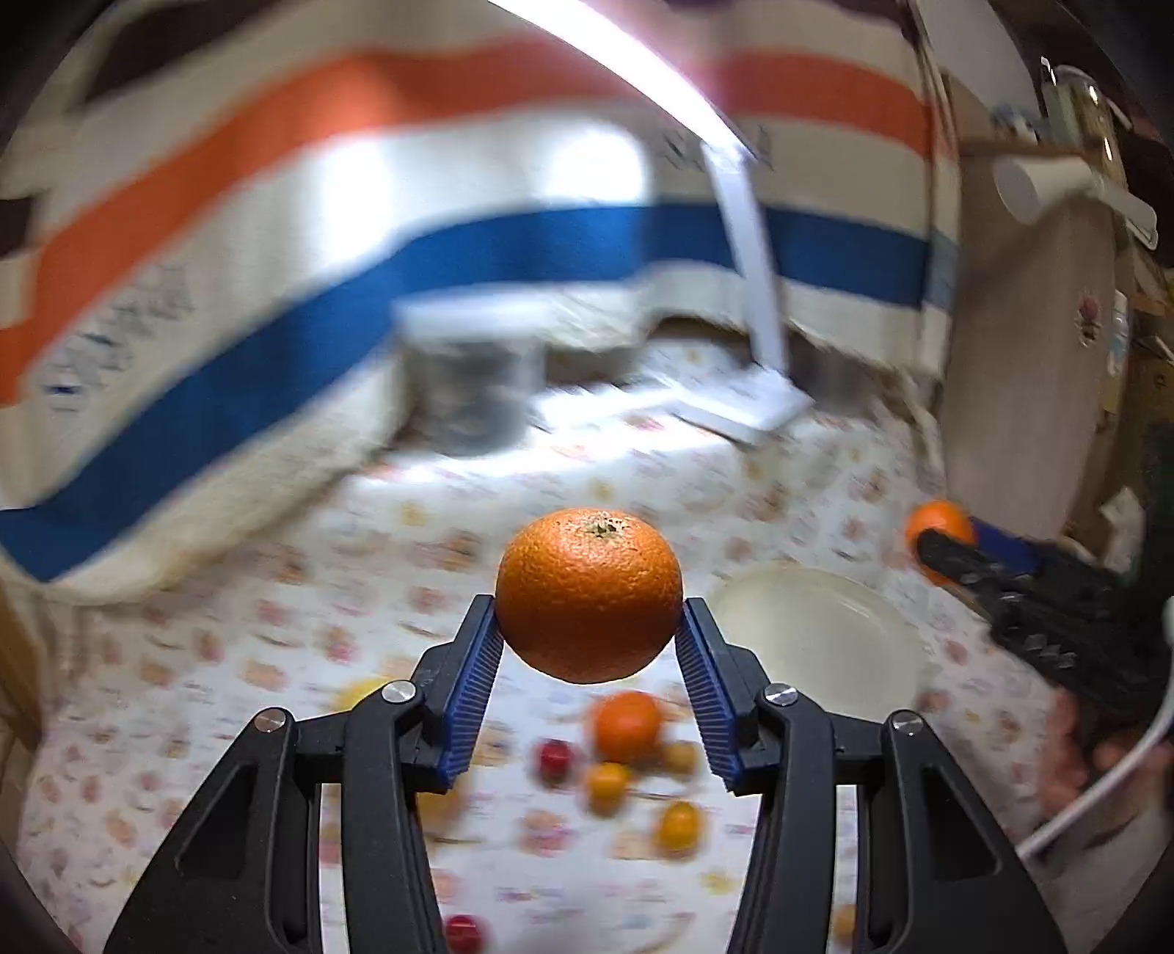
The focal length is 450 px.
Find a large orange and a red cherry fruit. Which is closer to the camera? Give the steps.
Large orange: at (588, 584), depth ≈ 9.6 cm
Red cherry fruit: at (556, 756), depth ≈ 22.6 cm
Compare the depths: 9.6 < 22.6
Closer to the camera: large orange
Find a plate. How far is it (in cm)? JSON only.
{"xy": [821, 634], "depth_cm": 32.2}
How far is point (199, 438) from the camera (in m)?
0.191
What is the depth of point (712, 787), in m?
0.220
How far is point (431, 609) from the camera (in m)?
0.316
